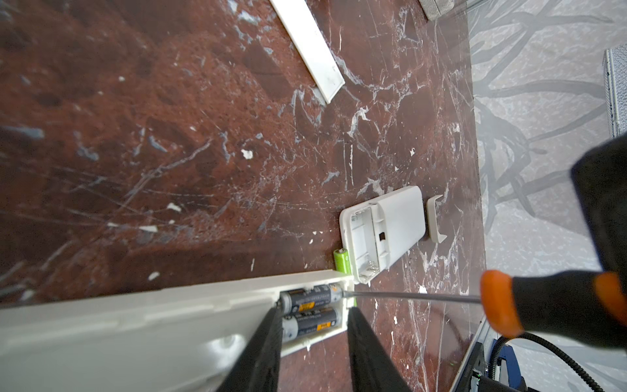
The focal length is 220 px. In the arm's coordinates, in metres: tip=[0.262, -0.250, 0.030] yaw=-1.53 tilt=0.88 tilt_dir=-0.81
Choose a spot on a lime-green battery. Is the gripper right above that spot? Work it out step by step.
Lime-green battery: at (342, 263)
Spot straight below the gripper: (293, 313)
Error right in the picture ≈ 0.056 m
Error up in the picture ≈ 0.010 m
Picture right, in the arm's axes = (cos(yaw), sin(yaw)) = (cos(-1.53), sin(-1.53)) = (0.041, -0.999)
Picture up, in the arm's axes = (-sin(yaw), cos(yaw)) = (0.999, 0.041)
Move = error right * picture right + error up * picture up = 0.056 * (0.041, -0.999) + 0.010 * (0.999, 0.041) = (0.012, -0.056) m
New position = tip + move = (0.262, -0.250) + (0.012, -0.056) = (0.274, -0.306) m
Length of the move = sqrt(0.012^2 + (-0.056)^2) = 0.057 m
Lined up (within 0.02 m)? 0.057 >= 0.02, so no
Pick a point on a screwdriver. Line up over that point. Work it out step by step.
Screwdriver: at (499, 305)
Spot straight below the gripper: (293, 313)
Error right in the picture ≈ 0.023 m
Error up in the picture ≈ 0.017 m
Picture right, in the arm's axes = (cos(yaw), sin(yaw)) = (cos(-1.53), sin(-1.53)) = (0.041, -0.999)
Picture up, in the arm's axes = (-sin(yaw), cos(yaw)) = (0.999, 0.041)
Move = error right * picture right + error up * picture up = 0.023 * (0.041, -0.999) + 0.017 * (0.999, 0.041) = (0.018, -0.022) m
New position = tip + move = (0.262, -0.250) + (0.018, -0.022) = (0.280, -0.272) m
Length of the move = sqrt(0.018^2 + (-0.022)^2) = 0.028 m
Already lined up (within 0.02 m)? 0.028 >= 0.02, so no
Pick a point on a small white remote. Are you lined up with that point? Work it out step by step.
Small white remote: at (390, 227)
Spot straight below the gripper: (293, 313)
Error right in the picture ≈ 0.106 m
Error up in the picture ≈ 0.032 m
Picture right, in the arm's axes = (cos(yaw), sin(yaw)) = (cos(-1.53), sin(-1.53)) = (0.041, -0.999)
Picture up, in the arm's axes = (-sin(yaw), cos(yaw)) = (0.999, 0.041)
Move = error right * picture right + error up * picture up = 0.106 * (0.041, -0.999) + 0.032 * (0.999, 0.041) = (0.036, -0.105) m
New position = tip + move = (0.262, -0.250) + (0.036, -0.105) = (0.298, -0.355) m
Length of the move = sqrt(0.036^2 + (-0.105)^2) = 0.111 m
Lined up (within 0.02 m)? 0.111 >= 0.02, so no
